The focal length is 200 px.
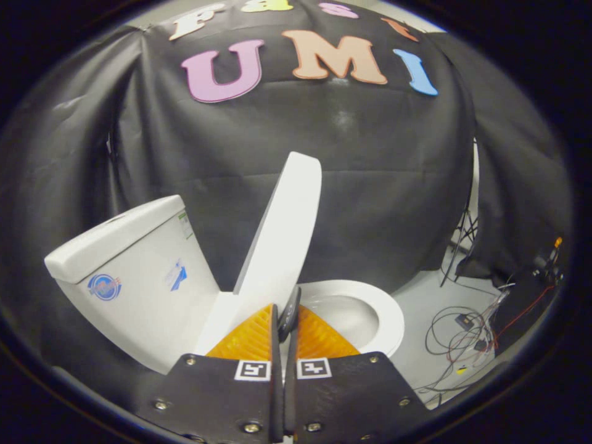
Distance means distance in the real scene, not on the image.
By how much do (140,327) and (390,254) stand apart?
2.822ft

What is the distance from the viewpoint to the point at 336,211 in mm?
704

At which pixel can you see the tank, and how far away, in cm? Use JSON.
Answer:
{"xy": [129, 266], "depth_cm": 22.0}

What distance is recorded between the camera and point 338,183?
2.198ft

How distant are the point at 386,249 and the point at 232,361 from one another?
2.652ft

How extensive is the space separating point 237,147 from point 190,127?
21.1 centimetres

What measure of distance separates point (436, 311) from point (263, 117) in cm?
123.7

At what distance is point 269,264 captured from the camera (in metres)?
0.130

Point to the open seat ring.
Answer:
(386,315)

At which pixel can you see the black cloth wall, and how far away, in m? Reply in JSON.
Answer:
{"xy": [377, 204], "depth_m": 0.695}

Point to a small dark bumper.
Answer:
(288, 312)

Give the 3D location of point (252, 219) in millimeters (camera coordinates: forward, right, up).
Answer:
(707, -154, 12)

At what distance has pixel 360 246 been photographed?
755 mm

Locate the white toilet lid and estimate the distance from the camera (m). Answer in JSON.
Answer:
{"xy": [282, 240], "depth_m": 0.133}

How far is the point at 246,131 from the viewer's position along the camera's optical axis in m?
0.603

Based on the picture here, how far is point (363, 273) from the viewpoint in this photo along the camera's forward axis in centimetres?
80.3

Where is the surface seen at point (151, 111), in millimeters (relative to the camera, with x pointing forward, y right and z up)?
(510, -541, 499)

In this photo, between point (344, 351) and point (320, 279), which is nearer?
point (344, 351)

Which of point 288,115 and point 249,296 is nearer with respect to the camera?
point 249,296

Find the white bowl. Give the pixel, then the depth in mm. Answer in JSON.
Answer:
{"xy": [343, 315], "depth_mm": 430}

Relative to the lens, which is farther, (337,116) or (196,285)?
(337,116)

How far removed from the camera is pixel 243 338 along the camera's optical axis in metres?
0.091

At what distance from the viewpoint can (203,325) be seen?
38.4 centimetres
